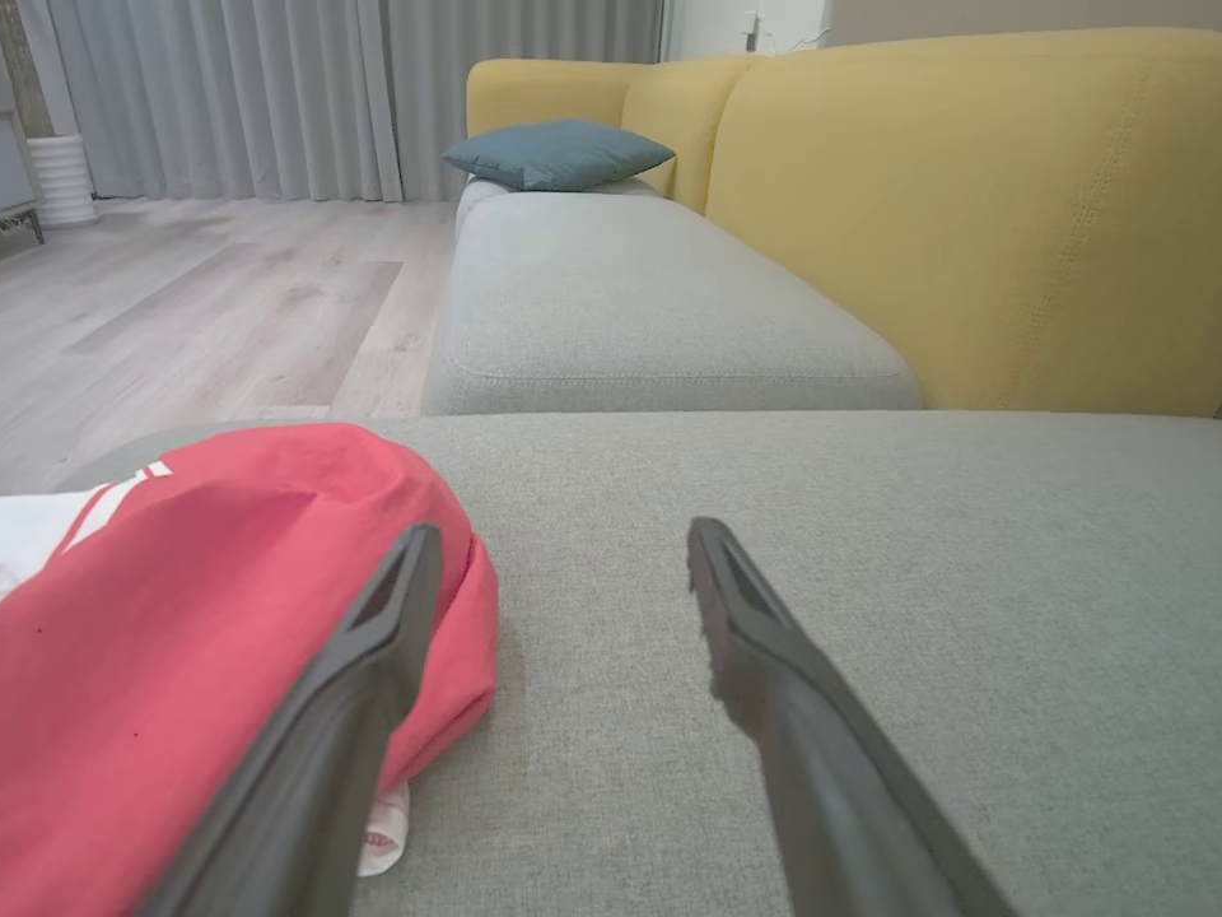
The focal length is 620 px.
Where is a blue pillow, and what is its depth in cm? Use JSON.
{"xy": [558, 154], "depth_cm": 157.4}
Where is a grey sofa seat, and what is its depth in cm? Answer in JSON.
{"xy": [1078, 583], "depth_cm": 31.0}
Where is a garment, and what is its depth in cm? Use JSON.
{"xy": [60, 721], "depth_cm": 17.6}
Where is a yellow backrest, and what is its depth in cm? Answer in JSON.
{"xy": [1045, 195], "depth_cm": 58.0}
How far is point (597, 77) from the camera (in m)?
2.483
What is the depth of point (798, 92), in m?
1.091
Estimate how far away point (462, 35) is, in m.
3.079
